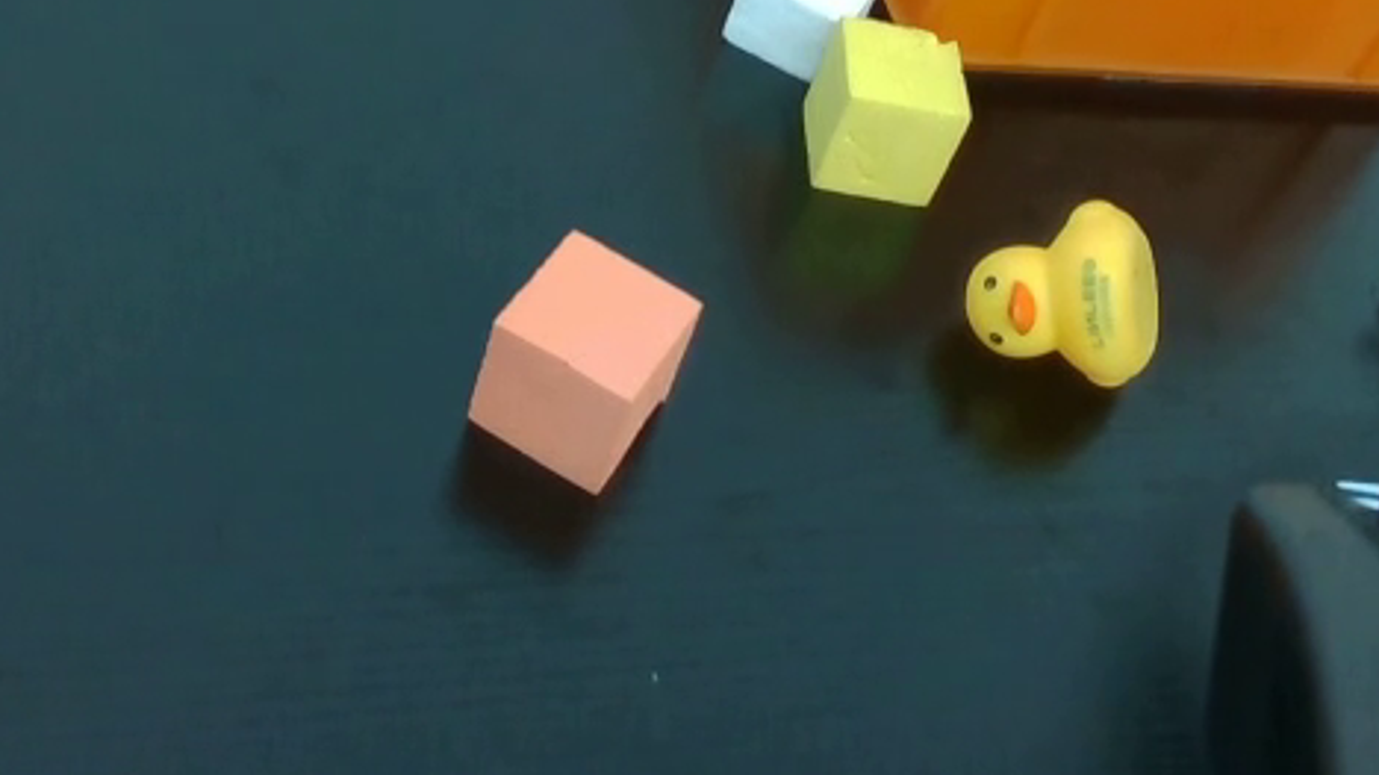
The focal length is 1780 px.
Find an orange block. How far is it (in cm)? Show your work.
Location: (584, 349)
Opposite edges: (526, 452), (635, 266)
Size in the image = sqrt((635 - 526)^2 + (452 - 266)^2) = 216 px
Physical size ≈ 5.1 cm
Distance = focal length * physical size / size in the image = 1780 * 5.1 / 216 = 42.0 cm
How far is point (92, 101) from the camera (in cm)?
47.3
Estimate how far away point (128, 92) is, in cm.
47.9
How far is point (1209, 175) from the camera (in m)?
0.583
